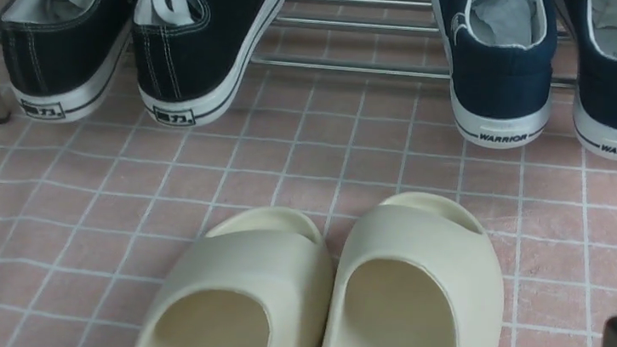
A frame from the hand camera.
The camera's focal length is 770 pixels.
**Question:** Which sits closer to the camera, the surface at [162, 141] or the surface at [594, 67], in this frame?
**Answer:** the surface at [594, 67]

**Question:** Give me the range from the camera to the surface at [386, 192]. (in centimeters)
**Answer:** 61.9 cm

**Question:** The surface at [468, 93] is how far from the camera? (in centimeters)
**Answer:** 52.0 cm

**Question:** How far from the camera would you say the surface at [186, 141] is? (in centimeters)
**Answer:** 68.4 cm

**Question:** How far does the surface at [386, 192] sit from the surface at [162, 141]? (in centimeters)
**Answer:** 20.8 cm

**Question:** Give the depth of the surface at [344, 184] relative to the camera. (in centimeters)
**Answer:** 63.0 cm

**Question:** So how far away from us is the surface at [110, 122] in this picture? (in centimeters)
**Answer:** 71.2 cm

